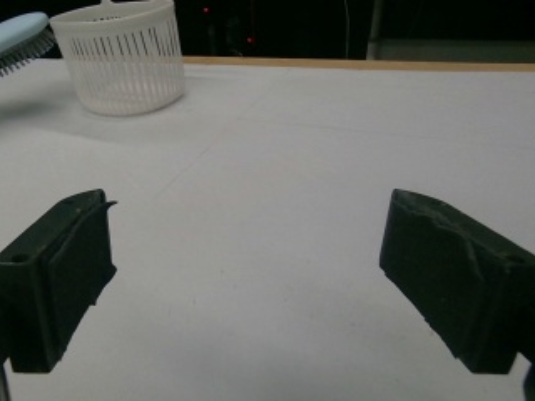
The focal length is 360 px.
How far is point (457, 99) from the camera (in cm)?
32.0
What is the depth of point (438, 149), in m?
0.261
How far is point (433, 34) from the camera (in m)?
1.423
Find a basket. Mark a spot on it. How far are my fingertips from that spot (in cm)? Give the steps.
Where the fingertips would meet: at (245, 221), depth ≈ 11.2 cm
Basket: at (117, 37), depth ≈ 32.8 cm
Ahead = object depth - fingertip depth = 32.8 - 11.2 = 21.6 cm
Right of the fingertips ≈ -9.8 cm
Down from the fingertips ≈ -15.4 cm
Straight-line distance = √(ahead² + right² + down²) = √(21.6² + (-9.8)² + (-15.4)²) = 28.3 cm
